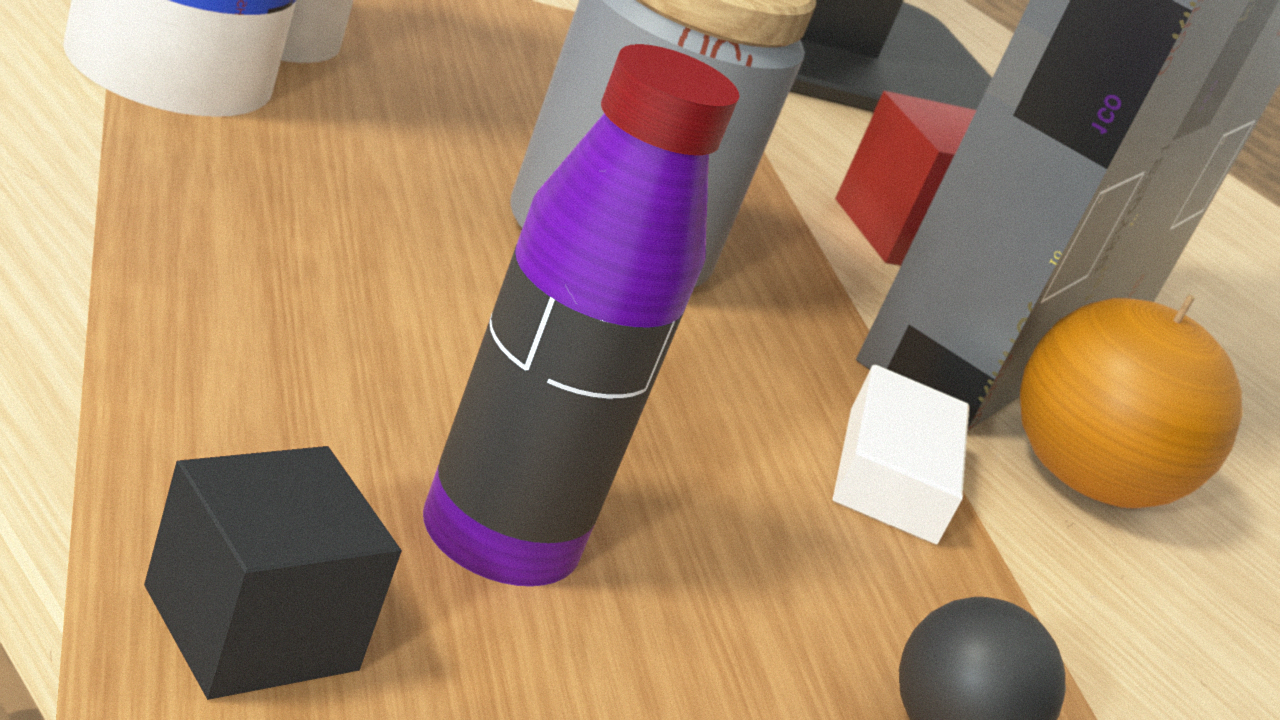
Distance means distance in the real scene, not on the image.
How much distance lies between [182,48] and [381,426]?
0.606 ft

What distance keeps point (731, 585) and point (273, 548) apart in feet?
0.513

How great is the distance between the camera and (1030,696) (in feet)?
1.411

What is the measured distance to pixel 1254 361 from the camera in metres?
0.765

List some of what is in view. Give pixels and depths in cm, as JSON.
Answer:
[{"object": "block", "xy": [904, 455], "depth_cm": 53.8}, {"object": "bottle", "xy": [582, 324], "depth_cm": 41.1}]

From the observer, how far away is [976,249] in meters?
0.590

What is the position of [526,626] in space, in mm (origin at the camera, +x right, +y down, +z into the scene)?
(-29, 68, 439)

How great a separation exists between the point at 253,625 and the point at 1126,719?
26.0 cm

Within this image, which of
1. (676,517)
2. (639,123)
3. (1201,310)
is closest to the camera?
(639,123)

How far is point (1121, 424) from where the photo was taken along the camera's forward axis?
1.847ft

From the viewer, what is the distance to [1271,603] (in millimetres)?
585

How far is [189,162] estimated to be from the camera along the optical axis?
581mm

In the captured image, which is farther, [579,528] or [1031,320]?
[1031,320]

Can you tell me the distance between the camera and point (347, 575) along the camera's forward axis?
0.380 m

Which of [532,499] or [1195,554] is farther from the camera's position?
[1195,554]

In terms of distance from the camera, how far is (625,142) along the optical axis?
0.399m

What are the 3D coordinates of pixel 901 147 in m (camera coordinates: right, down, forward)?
(0.108, -0.088, 0.713)

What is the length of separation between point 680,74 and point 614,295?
0.054 metres
